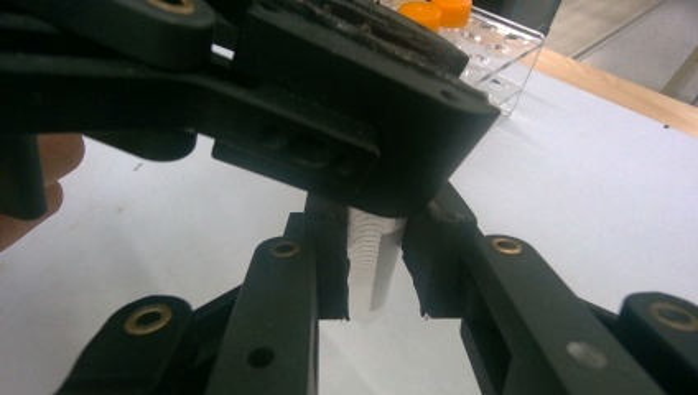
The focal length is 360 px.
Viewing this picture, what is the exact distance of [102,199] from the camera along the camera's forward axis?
0.241m

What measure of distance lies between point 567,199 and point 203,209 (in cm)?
25.4

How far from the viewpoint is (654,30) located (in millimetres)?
2112

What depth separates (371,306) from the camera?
11.8cm

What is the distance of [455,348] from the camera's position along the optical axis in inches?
7.30

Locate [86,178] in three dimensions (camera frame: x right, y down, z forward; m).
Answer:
(-0.187, -0.013, 0.254)

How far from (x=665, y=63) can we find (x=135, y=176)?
2.490 metres

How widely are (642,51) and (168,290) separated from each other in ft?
8.405

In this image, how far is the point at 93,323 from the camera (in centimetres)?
18.7

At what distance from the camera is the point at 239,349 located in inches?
1.98

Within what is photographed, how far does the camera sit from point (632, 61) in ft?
6.065

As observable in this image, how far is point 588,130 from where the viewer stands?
30.9 cm

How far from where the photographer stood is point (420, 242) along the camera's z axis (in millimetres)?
84

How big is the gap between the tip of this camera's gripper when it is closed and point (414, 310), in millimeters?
106

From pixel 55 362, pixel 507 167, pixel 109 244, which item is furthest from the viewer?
pixel 507 167

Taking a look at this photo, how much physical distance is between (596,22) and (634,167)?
2505mm

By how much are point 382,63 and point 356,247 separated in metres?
0.048

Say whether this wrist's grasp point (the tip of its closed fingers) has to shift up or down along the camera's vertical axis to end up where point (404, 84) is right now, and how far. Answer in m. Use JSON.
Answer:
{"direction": "up", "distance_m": 0.026}

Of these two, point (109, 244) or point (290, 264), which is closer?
point (290, 264)

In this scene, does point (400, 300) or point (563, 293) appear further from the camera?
point (400, 300)

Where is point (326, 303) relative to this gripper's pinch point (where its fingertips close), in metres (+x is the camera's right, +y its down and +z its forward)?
(-0.014, 0.017, -0.032)

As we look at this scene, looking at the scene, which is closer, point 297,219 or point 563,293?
point 563,293

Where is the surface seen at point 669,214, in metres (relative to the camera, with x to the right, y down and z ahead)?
(0.224, 0.012, 0.249)

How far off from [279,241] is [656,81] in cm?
230.2

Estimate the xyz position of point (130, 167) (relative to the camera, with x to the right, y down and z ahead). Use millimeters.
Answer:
(-161, -22, 263)

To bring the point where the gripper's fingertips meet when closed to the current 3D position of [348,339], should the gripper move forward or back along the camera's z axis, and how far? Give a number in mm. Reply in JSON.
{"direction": "forward", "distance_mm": 74}

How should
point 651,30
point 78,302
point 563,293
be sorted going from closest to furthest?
point 563,293 < point 78,302 < point 651,30
